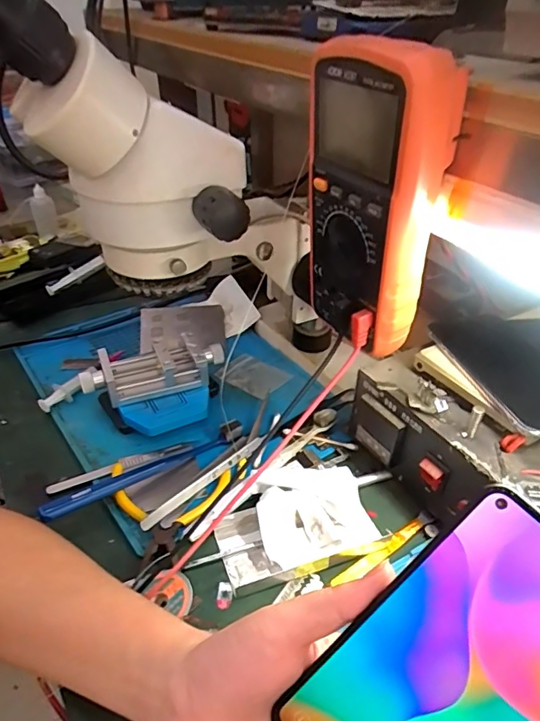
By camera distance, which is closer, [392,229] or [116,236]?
[392,229]

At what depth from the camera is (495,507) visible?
0.202 meters

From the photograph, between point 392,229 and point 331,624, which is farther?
point 392,229

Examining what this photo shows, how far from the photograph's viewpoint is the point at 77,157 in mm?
335

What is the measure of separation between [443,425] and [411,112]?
8.45 inches

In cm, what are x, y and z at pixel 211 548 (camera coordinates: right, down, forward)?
(-4.5, 14.6, 37.6)

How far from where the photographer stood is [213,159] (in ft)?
1.180

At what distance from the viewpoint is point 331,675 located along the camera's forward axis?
0.217m

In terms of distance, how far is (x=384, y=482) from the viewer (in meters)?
0.439

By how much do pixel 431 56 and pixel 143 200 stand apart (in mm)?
201

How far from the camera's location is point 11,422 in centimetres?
49.8

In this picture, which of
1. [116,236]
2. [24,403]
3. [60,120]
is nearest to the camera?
[60,120]

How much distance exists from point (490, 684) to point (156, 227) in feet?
1.106

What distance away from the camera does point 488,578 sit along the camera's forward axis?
0.197 meters

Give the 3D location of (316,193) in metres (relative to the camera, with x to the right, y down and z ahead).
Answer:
(0.031, -0.111, 0.347)

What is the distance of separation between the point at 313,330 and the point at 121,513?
10.97 inches

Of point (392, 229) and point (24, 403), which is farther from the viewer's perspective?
point (24, 403)

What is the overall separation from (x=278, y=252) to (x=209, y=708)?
353 mm

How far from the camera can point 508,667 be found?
18.7cm

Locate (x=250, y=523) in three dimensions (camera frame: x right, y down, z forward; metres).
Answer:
(-0.016, 0.132, 0.395)

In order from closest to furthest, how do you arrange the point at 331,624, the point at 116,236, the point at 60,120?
the point at 331,624, the point at 60,120, the point at 116,236

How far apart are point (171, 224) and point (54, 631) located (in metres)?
0.278

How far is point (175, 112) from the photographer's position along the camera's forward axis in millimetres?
347
